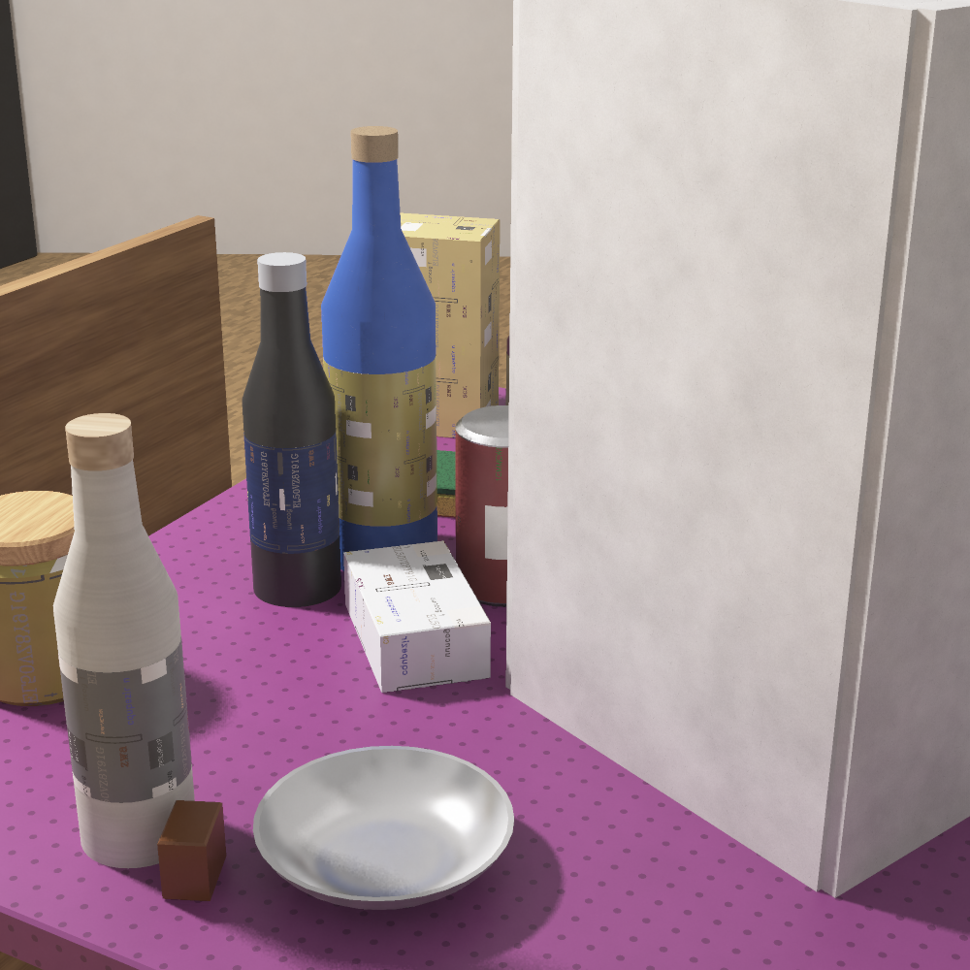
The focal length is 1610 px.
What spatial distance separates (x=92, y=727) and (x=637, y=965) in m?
0.286

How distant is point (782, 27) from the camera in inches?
27.00

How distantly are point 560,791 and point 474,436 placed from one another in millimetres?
254

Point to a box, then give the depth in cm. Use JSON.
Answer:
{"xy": [416, 616], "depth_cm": 98.3}

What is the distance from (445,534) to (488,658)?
0.679ft

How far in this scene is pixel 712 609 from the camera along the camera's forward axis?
814mm

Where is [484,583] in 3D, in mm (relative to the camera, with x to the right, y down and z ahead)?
(0, 65, 1071)

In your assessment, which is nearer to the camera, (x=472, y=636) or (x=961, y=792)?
(x=961, y=792)

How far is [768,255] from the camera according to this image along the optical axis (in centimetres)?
72.4

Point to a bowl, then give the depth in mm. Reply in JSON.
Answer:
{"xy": [383, 826], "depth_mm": 848}

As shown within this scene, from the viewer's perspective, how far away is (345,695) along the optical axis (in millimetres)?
975

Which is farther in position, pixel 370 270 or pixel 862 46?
pixel 370 270

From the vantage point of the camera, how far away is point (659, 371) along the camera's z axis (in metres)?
0.801

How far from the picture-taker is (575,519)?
2.898 feet

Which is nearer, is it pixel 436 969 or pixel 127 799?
pixel 436 969

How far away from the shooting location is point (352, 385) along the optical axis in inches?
41.80

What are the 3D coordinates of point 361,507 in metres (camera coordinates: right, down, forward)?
(-0.084, 0.015, 1.096)

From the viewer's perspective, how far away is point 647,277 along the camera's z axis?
0.790m

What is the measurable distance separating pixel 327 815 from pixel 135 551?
0.606ft
